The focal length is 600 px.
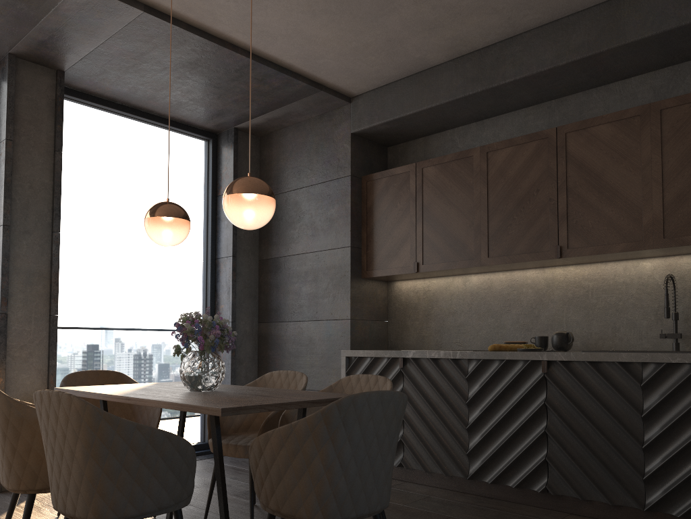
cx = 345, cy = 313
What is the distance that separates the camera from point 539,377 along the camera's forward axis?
3664 millimetres

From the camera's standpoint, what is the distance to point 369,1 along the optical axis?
3581 millimetres

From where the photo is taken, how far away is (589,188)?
3.74 meters

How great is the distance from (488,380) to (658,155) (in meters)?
1.68

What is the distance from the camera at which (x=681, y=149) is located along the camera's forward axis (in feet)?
11.1

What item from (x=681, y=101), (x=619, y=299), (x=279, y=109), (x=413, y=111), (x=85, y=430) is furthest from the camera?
(x=279, y=109)

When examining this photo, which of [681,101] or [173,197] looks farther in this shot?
[173,197]

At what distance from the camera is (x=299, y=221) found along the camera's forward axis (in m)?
5.36

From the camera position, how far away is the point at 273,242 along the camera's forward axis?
5.59m

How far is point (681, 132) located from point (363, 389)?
2.33 metres

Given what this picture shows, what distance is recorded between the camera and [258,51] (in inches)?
165

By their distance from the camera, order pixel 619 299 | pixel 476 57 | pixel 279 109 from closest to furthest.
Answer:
pixel 619 299 → pixel 476 57 → pixel 279 109

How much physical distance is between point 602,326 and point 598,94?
1586mm

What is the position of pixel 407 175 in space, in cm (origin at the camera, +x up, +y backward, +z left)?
(110, -472, -49)

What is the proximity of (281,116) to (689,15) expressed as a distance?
317cm

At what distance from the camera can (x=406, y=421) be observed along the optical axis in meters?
4.33

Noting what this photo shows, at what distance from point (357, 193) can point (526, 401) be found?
2.25 metres

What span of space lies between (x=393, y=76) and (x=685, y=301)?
2.62 meters

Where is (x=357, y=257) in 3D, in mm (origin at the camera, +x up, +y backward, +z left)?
(470, -4973, -99)

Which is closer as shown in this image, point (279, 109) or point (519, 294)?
point (519, 294)

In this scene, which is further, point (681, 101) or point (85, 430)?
point (681, 101)

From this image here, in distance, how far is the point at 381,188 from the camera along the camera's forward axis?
4899mm

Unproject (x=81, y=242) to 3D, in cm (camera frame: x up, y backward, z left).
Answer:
(57, -475, 210)
